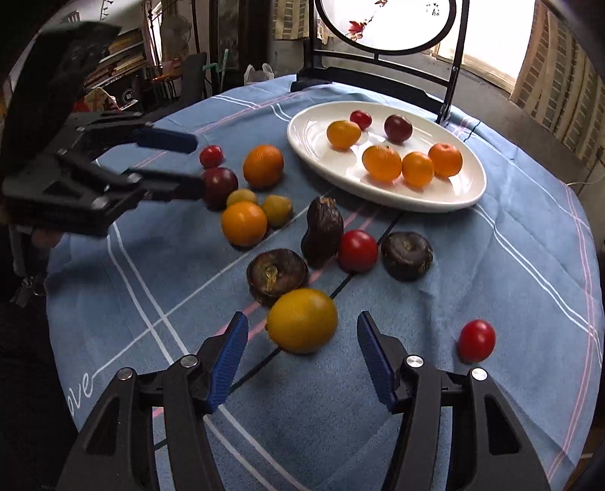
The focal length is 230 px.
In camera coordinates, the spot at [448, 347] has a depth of 13 centimetres.
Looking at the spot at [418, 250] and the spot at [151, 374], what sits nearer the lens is the spot at [151, 374].
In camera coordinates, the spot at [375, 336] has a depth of 9 centimetres.
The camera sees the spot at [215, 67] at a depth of 125 centimetres.
